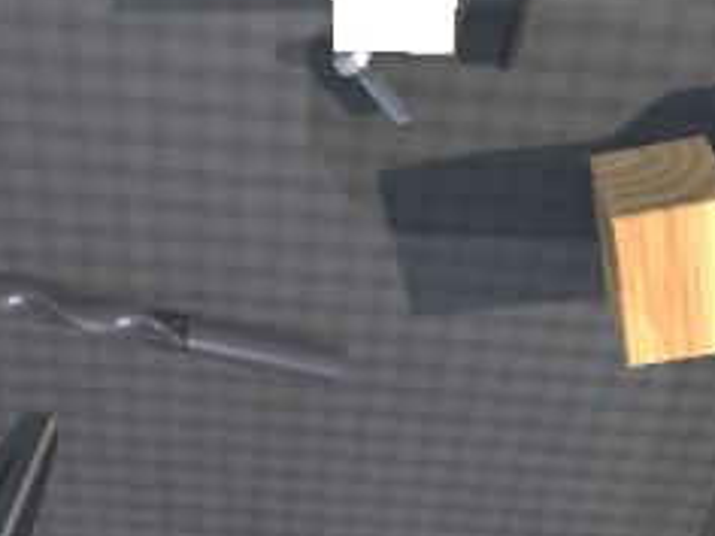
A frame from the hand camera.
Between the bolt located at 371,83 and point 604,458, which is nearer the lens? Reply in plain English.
Between point 604,458 and the bolt located at 371,83, the lens is nearest to the bolt located at 371,83.
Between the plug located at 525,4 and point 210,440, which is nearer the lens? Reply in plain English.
Between point 210,440 and the plug located at 525,4, the lens is nearest to the plug located at 525,4.
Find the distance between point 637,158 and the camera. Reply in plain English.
Relative to the camera, point 637,158 sits at a depth of 27.1cm.
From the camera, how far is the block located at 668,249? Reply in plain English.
From the lens, the block located at 668,249 is about 25.9cm away.
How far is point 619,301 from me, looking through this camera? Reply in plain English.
Looking through the camera, point 619,301 is about 27.2cm away.
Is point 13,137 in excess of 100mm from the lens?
Yes.
